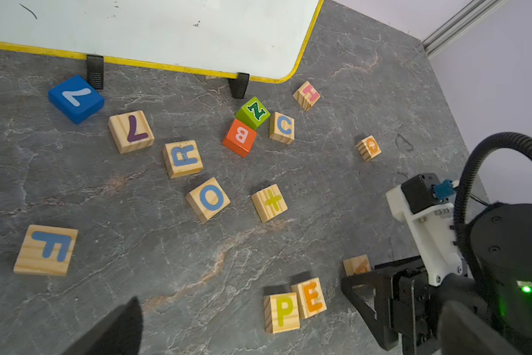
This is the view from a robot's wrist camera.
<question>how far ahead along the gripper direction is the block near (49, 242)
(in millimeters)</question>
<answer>~106 mm</answer>
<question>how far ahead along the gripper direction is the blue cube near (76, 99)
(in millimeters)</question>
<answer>~196 mm</answer>
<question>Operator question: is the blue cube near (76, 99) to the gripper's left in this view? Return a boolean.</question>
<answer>True</answer>
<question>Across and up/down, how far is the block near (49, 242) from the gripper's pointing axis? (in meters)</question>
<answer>0.167 m to the left, then 0.067 m down</answer>
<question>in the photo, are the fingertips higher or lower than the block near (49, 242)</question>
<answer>Lower</answer>
